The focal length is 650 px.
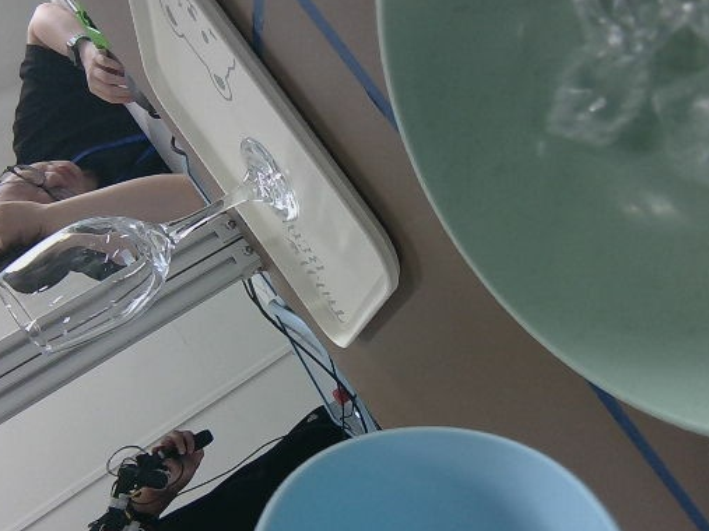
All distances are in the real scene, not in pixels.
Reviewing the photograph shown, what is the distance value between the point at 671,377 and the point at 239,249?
0.544 metres

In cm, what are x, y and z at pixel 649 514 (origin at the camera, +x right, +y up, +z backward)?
(14.0, -11.8, -29.7)

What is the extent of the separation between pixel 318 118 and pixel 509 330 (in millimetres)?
160

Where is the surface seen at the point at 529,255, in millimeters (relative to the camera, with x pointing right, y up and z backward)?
(50, 3, -184)

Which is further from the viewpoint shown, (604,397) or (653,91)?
(604,397)

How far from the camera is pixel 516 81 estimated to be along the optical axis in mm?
179

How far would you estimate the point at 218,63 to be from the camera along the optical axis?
45.4 centimetres

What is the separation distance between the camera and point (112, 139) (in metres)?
1.398

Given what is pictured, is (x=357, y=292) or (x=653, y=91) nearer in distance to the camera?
(x=653, y=91)

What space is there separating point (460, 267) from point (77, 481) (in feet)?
7.757

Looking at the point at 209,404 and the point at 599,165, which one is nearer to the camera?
the point at 599,165

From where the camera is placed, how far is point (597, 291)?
176mm

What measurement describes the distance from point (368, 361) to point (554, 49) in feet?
1.344

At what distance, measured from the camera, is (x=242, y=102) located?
46.1 centimetres

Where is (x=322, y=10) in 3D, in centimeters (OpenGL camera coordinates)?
(-1.4, 11.6, -30.2)

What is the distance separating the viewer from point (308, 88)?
361mm

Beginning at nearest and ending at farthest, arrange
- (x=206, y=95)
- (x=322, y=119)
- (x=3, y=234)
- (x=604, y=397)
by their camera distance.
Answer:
(x=604, y=397), (x=322, y=119), (x=206, y=95), (x=3, y=234)

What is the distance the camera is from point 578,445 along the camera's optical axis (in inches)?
12.55

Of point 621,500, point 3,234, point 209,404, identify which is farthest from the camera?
point 209,404

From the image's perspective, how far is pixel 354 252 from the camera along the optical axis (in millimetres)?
432

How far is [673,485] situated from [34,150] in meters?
1.395

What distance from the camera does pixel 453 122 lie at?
7.10 inches

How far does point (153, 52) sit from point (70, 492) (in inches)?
84.51
